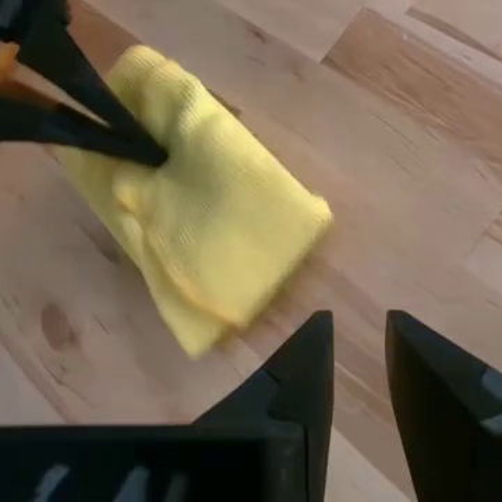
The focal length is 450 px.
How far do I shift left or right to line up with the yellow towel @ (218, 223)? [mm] That's 58 mm to the left.
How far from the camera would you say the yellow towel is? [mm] About 213 mm.
